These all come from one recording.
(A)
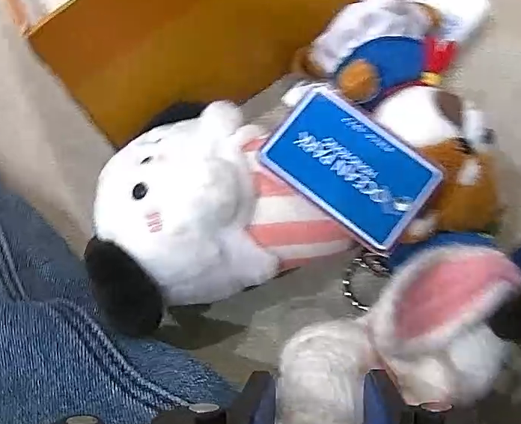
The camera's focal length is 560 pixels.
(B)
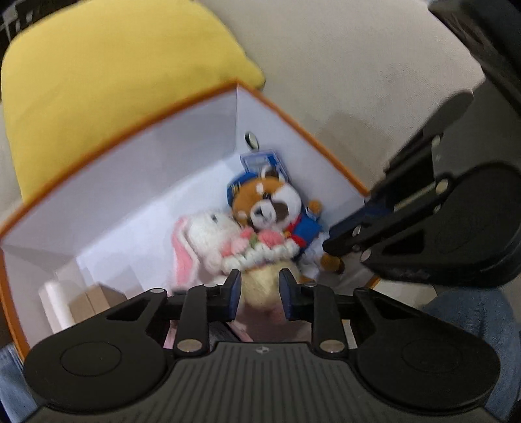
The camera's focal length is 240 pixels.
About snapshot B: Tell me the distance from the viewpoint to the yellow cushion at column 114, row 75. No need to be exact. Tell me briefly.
The depth is 221mm.

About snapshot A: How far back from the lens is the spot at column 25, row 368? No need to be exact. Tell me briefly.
Maybe 177mm.

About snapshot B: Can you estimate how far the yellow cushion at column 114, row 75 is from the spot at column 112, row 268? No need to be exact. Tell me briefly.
~234mm

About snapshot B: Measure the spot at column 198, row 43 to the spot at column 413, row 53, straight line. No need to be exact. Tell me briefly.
I get 286mm.

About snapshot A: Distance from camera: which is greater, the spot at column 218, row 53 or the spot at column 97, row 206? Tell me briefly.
The spot at column 218, row 53 sits farther back.

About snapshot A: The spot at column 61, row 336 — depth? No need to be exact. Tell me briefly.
186mm, roughly.

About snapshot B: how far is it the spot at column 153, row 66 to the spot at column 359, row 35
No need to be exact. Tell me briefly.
It comes to 271mm.

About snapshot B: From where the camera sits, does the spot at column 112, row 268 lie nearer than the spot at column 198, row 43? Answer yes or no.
yes

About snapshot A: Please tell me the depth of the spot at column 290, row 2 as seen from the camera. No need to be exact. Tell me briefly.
Roughly 269mm.

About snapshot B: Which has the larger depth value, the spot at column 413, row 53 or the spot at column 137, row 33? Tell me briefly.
I think the spot at column 137, row 33.

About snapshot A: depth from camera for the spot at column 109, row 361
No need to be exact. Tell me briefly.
That's 179mm.

